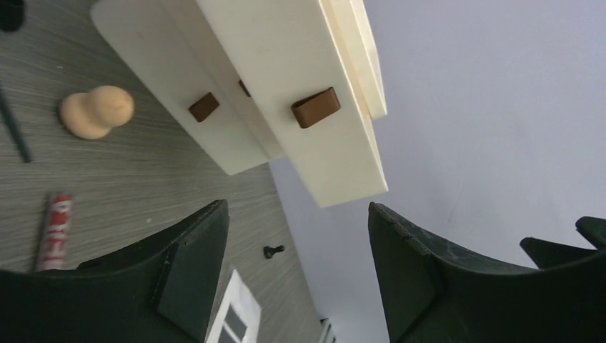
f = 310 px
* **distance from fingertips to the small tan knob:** 19.5 centimetres
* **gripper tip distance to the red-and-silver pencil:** 17.4 centimetres
